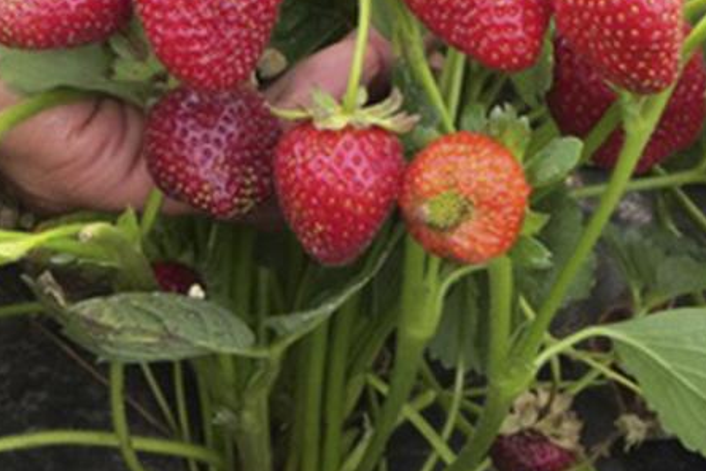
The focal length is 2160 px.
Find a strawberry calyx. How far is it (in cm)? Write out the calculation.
Location: (353, 113)
Edge pixels: (272, 110), (418, 116)
Size in pixels = sqrt((418 - 272)^2 + (116 - 110)^2) = 146 px
Real size: about 3.2 cm
Depth = focal length * real size / size in pixels = 2160 * 3.2 / 146 = 47.3 cm
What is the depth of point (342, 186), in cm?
46.3
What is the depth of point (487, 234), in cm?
45.8
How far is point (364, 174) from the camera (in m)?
0.465
